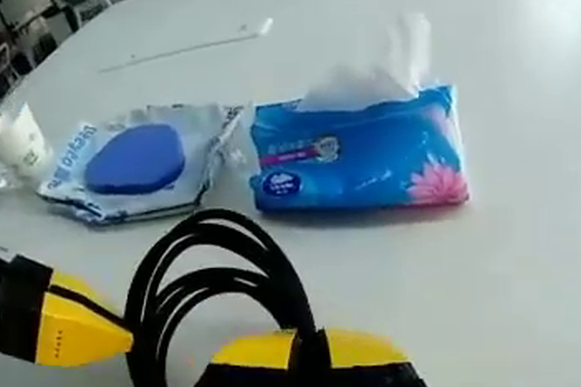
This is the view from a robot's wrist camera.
Query: Which horizontal direction in the frame leads the paper cup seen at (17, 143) to the blue tissue pack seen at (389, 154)?
1. right
2. left
Result: 1.
Query: At a 3 centimeters opening, is the blue tissue pack narrow enough for the gripper fingers?
1. Yes
2. No
Result: 2.
